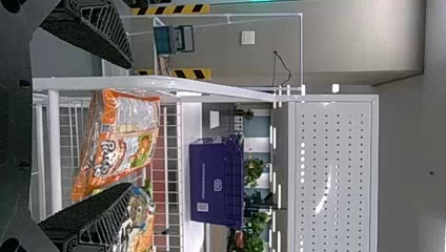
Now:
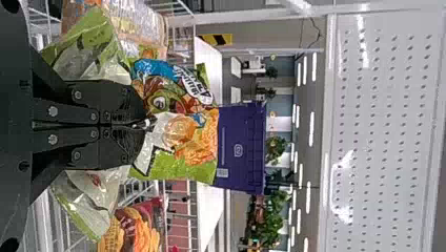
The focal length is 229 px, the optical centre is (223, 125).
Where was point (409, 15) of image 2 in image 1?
[347, 105]
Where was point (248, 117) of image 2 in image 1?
[227, 153]
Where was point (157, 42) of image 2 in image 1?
[151, 127]
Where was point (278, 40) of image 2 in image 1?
[253, 76]
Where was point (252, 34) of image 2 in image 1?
[230, 70]
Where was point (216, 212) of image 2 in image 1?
[196, 245]
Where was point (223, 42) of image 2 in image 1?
[202, 76]
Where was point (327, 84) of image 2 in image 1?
[290, 155]
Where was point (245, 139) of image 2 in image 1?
[224, 174]
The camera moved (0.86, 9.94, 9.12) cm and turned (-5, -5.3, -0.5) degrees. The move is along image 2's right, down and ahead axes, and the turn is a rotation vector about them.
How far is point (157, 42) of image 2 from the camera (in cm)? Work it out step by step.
Same point in image 1: (151, 127)
Lens distortion: small
Without the rotation = (151, 127) rotated by (5, 5.3, 0.5) degrees = (174, 107)
Disparity in y = 107 - 42 = 65 px
Pixels from centre = 107 - 125 = -18 px
Depth = (focal length * move down - pixels from centre * move ahead) / disparity = (229 * 9.94 - (-18) * 9.12) / 65 = (2276.26 - (-164.16)) / 65 = 2440.42 / 65 = 37.5 cm
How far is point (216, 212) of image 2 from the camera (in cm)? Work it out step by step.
Same point in image 1: (196, 245)
Lens distortion: small
Without the rotation = (196, 245) rotated by (5, 5.3, 0.5) degrees = (217, 220)
Disparity in y = 220 - 212 = 8 px, too small to triangulate
Depth: about 163.0 cm
